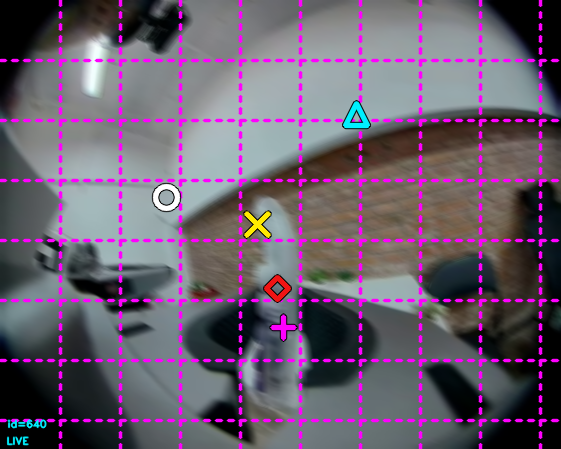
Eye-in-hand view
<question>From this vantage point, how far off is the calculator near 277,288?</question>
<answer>3.7 inches</answer>
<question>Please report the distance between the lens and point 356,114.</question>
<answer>16.8 inches</answer>
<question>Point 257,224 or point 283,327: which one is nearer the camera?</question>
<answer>point 283,327</answer>
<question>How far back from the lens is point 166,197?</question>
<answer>68.2 inches</answer>
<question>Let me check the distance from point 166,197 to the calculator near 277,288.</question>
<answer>98.5 inches</answer>
